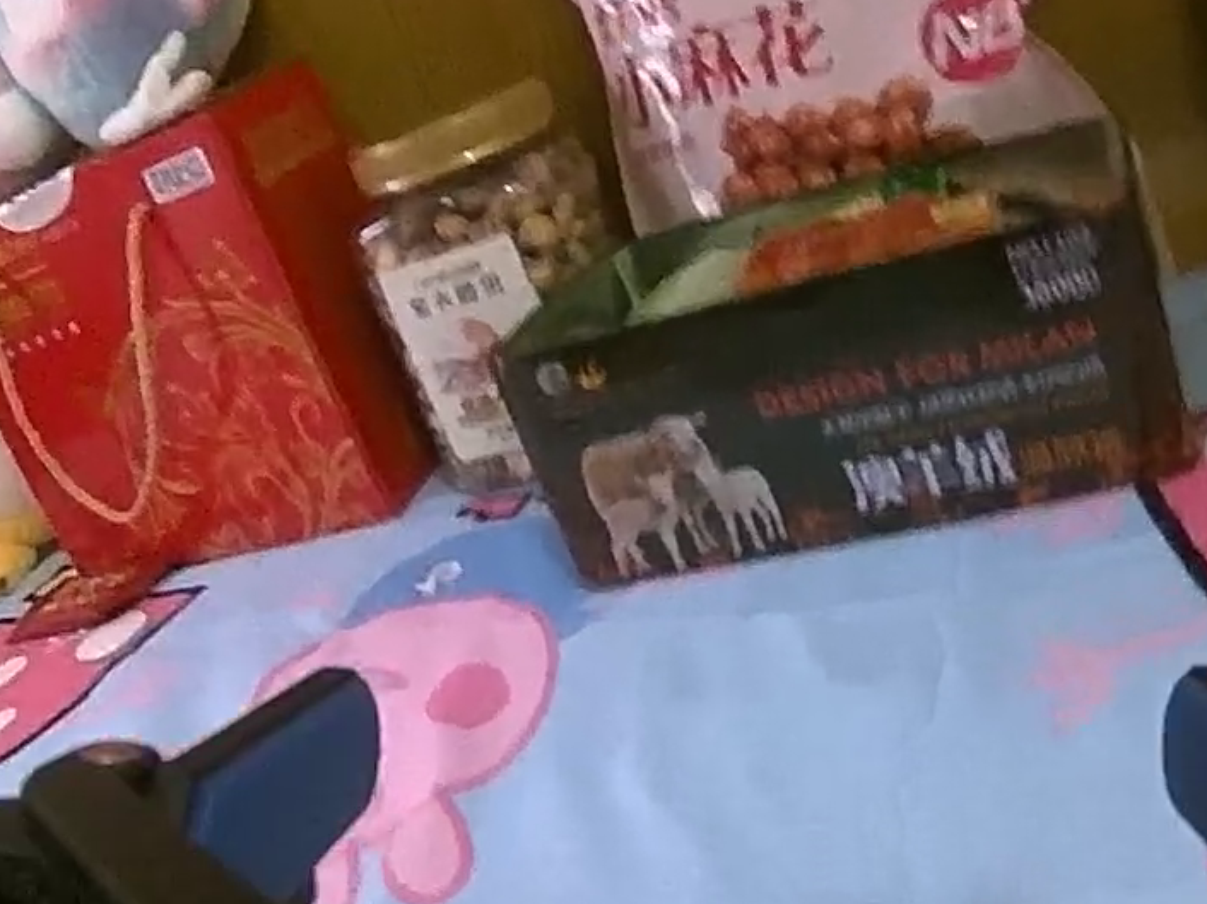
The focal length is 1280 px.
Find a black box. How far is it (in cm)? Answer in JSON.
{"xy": [698, 419], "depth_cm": 37.8}
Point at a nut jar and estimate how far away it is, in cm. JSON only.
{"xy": [489, 211], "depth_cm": 48.5}
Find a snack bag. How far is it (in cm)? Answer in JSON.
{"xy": [802, 4], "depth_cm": 47.8}
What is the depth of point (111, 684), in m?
0.46
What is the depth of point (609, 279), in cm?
48.6
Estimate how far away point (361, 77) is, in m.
0.59
